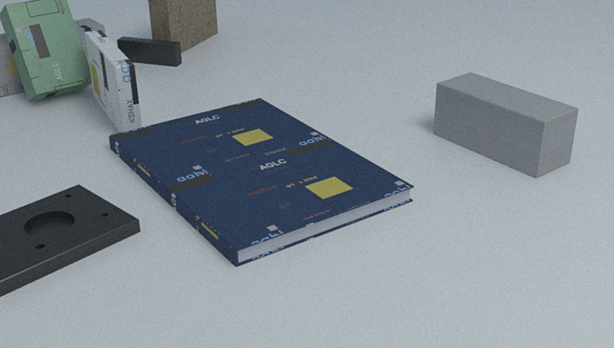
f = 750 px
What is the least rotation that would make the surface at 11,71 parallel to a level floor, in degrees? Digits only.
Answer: 90
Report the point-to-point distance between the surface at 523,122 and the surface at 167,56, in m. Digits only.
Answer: 0.380
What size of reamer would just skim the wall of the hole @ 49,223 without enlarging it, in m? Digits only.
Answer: 0.031
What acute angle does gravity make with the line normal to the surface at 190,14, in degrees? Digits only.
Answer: 90
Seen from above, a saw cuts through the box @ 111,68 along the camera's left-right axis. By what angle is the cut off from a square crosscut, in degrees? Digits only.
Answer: 27
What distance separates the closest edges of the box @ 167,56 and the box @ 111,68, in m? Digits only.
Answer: 0.087
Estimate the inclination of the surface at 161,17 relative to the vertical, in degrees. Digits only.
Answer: 0
